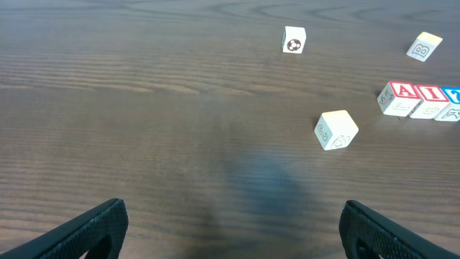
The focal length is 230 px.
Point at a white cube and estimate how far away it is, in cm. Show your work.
Location: (336, 129)
Edges: (326, 112), (345, 146)
Size in pixels = √((345 − 326)² + (146 − 112)²) = 39 px
Physical size ≈ 4.4 cm
Depth = focal length × physical size ÷ size in pixels = 230 × 4.4 ÷ 39 = 25.9 cm
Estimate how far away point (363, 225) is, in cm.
7.9
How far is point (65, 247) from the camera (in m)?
0.063
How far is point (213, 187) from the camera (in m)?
0.228
